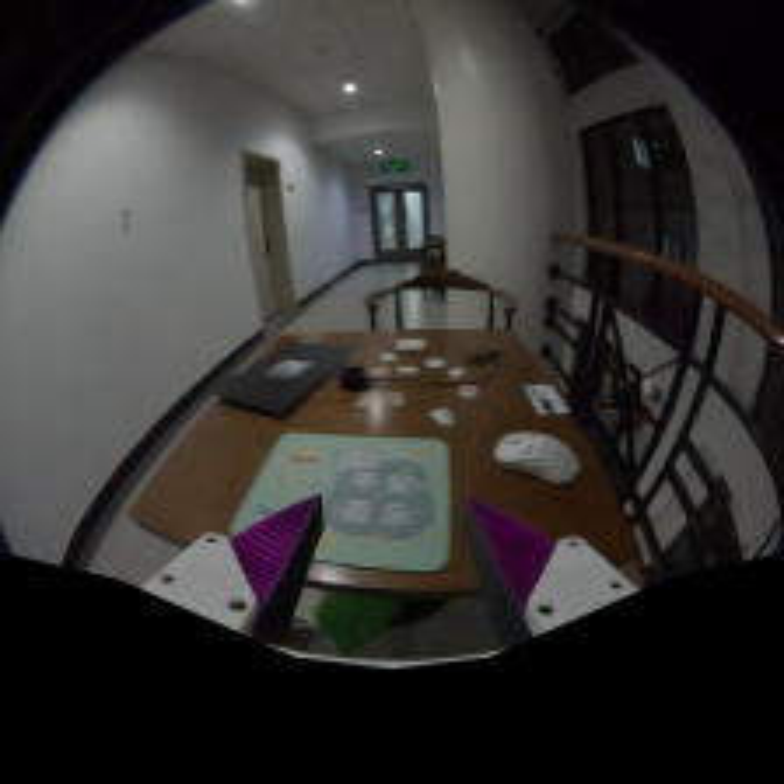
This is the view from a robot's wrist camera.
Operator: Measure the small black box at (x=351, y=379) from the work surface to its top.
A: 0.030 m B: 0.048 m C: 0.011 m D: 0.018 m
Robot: A
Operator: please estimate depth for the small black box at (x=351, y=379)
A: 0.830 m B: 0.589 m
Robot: B
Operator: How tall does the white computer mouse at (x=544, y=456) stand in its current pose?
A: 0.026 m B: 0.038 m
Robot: B
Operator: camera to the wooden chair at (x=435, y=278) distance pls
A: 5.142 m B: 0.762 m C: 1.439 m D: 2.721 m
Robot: C
